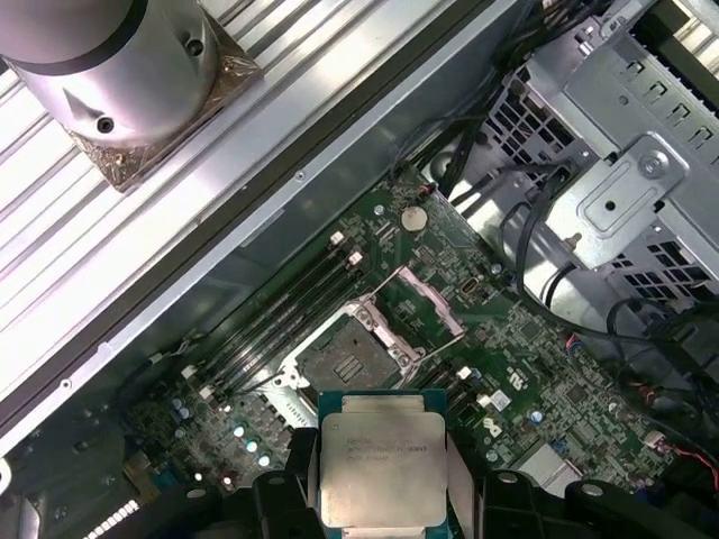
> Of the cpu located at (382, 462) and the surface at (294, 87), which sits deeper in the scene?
surface at (294, 87)
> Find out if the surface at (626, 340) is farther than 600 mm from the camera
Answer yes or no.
no
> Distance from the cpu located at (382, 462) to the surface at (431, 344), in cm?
19.4
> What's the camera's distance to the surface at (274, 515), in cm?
9.5
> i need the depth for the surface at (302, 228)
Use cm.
30.3
